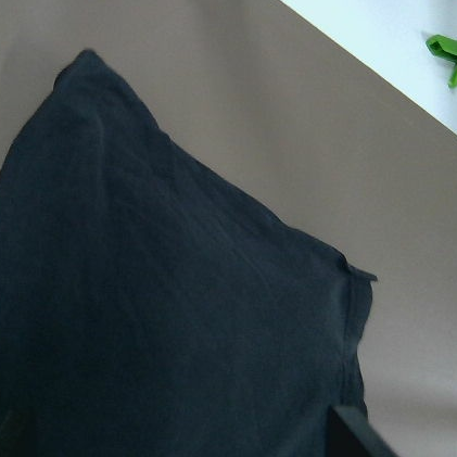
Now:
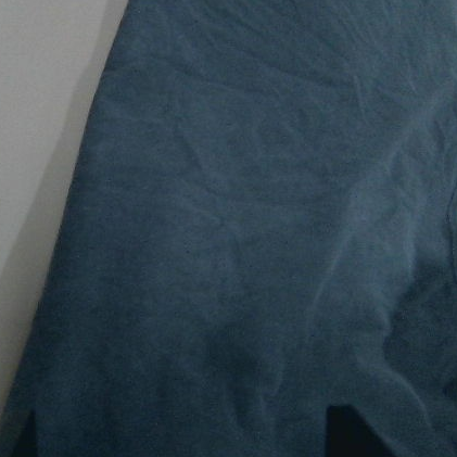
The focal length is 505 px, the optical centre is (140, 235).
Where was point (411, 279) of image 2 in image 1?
out of view
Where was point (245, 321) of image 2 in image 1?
out of view
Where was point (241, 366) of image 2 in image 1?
out of view
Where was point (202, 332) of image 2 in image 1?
out of view
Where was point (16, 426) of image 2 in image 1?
on the gripper
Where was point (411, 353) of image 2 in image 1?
out of view
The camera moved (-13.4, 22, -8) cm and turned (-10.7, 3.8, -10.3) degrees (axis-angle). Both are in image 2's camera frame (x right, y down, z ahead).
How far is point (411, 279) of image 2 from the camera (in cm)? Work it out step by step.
Same point in image 1: out of view, so can't triangulate
Depth by eye ≈ 34.4 cm
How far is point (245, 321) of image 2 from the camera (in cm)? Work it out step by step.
Same point in image 1: out of view, so can't triangulate
Depth by eye ≈ 24.9 cm
